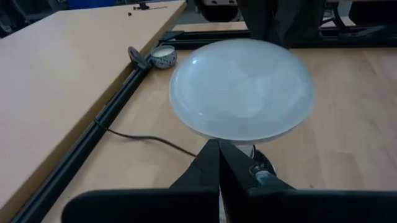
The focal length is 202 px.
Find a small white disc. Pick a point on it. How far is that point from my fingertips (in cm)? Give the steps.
Where the fingertips would meet: at (218, 148), depth ≈ 11.0 cm
Small white disc: at (242, 90), depth ≈ 13.3 cm
Forward = object depth - fingertip depth = 13.3 - 11.0 = 2.3 cm
Right of the fingertips ≈ 1.8 cm
Down from the fingertips ≈ -3.4 cm
Total distance = √(forward² + right² + down²) = √(2.3² + 1.8² + (-3.4)²) = 4.5 cm
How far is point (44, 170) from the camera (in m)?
0.313
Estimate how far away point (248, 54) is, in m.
0.148
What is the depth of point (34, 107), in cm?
42.8
